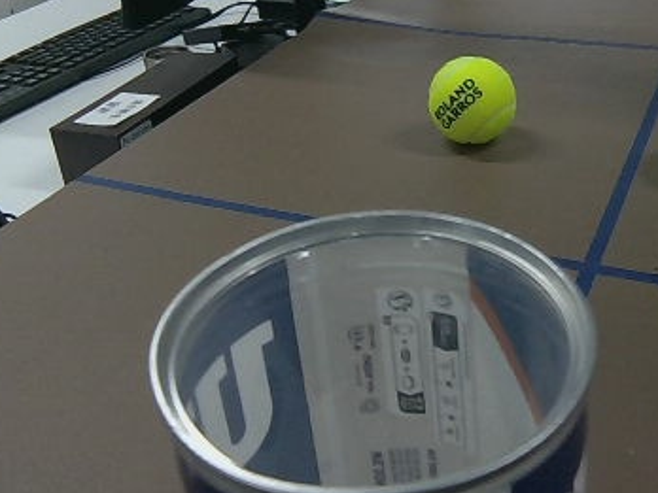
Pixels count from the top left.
Set the gripper width for the ball near [473, 99]: how wide is it? Tell me briefly.
Answer:
65 mm, roughly.
Camera distance of the ball near [473, 99]? Tell me briefly.
Answer:
The depth is 660 mm.
